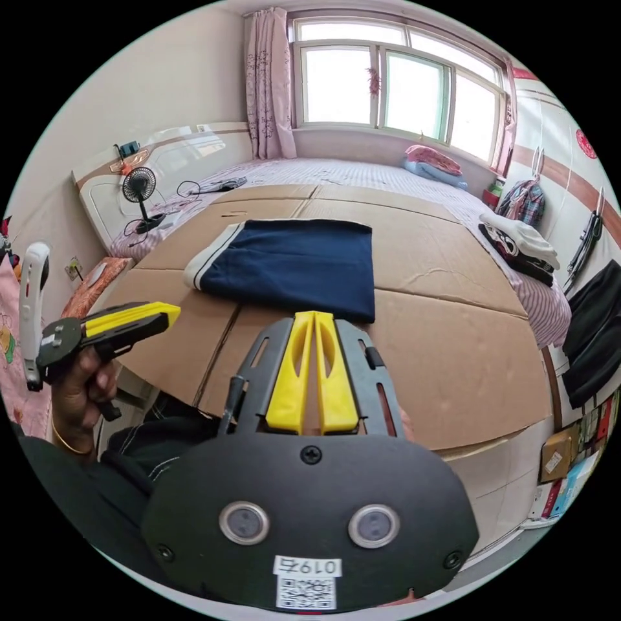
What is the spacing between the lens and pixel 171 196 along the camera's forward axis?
1.098 metres

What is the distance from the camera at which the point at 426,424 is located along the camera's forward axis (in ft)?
0.688

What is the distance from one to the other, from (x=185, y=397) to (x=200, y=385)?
3.6 cm

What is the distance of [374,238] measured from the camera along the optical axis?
515 millimetres

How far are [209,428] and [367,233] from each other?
583 mm

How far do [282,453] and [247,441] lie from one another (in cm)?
1.2

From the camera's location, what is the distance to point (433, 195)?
1049mm

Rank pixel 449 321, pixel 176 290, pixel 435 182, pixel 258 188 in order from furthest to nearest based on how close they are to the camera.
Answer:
pixel 435 182
pixel 258 188
pixel 176 290
pixel 449 321

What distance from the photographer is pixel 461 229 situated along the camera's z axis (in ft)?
2.036

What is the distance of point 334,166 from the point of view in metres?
1.588

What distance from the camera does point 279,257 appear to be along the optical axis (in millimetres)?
412

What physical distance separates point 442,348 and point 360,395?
1.018 feet

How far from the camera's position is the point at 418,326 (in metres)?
0.314

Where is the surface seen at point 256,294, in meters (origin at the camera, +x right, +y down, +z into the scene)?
(-0.106, -0.041, 0.343)

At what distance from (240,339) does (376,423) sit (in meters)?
0.305

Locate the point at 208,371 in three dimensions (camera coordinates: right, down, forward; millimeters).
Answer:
(-182, 101, 284)

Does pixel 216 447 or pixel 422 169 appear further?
pixel 422 169

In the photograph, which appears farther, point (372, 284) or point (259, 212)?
point (259, 212)

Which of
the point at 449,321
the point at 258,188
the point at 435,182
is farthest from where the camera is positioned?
the point at 435,182

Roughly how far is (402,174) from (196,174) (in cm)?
218.5

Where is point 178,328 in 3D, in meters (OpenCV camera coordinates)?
(-0.291, 0.030, 0.337)

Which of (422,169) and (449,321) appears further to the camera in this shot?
(422,169)

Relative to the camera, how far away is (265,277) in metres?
0.367
